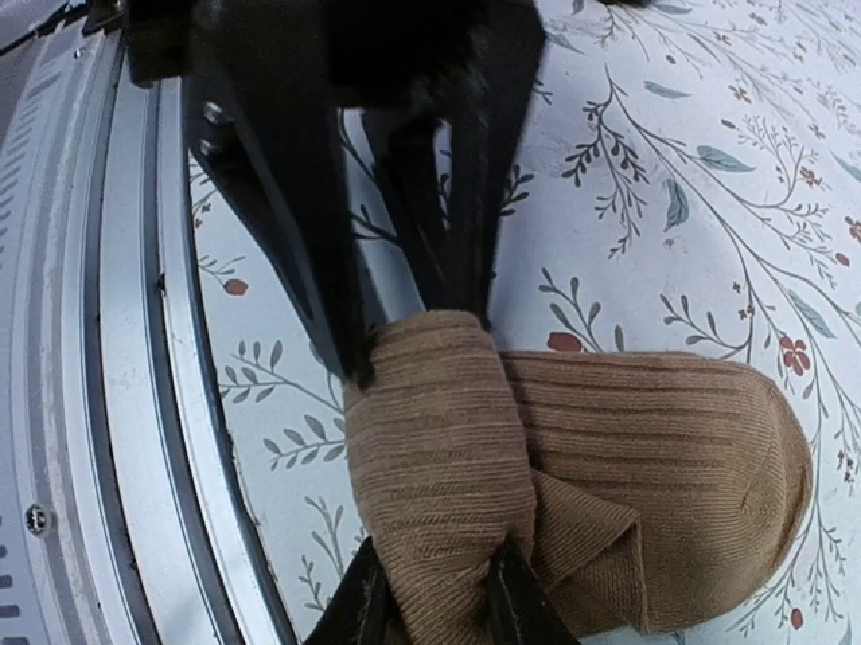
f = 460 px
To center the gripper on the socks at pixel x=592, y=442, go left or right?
Right.
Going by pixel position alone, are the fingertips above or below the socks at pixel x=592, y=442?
Below.
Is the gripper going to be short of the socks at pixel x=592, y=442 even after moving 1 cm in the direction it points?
Yes.
